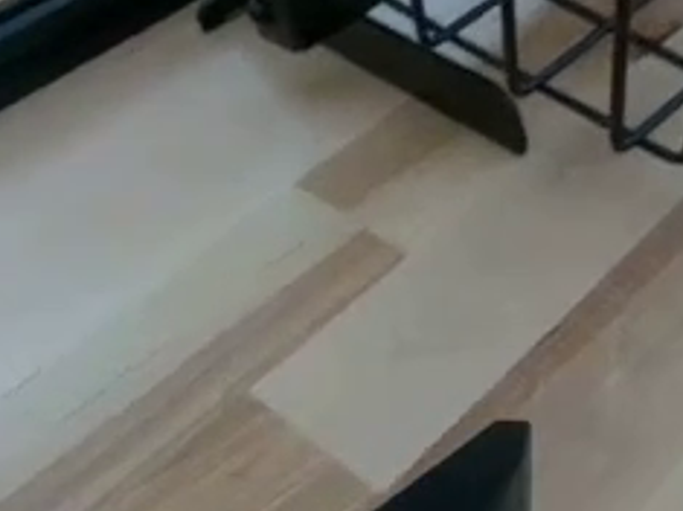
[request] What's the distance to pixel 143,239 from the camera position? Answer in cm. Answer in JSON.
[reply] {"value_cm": 27.3}
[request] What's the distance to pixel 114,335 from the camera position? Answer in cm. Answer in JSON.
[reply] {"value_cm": 25.1}
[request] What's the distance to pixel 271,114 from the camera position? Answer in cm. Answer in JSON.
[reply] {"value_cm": 30.0}
